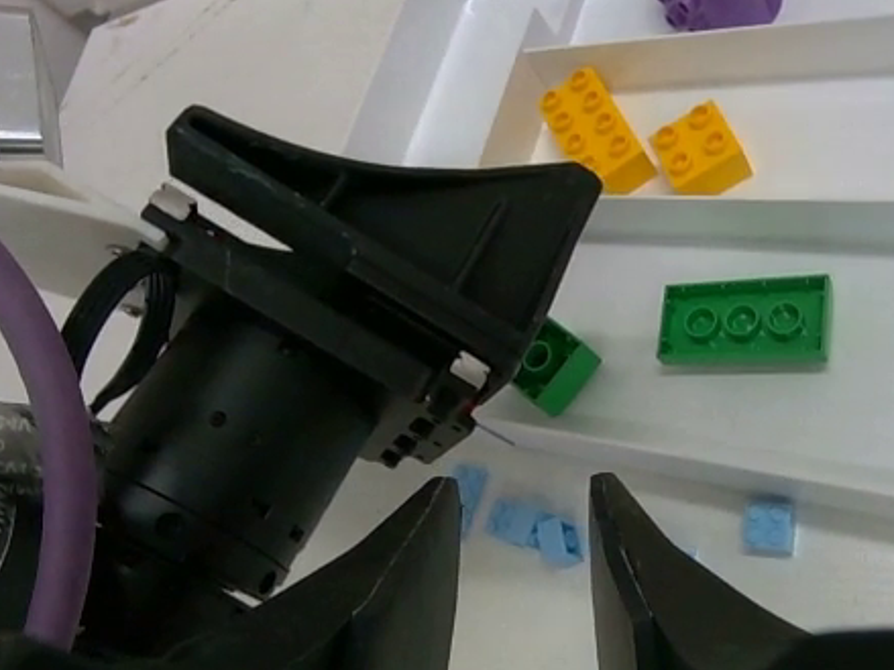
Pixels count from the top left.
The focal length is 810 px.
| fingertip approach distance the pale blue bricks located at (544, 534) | 7.6 cm |
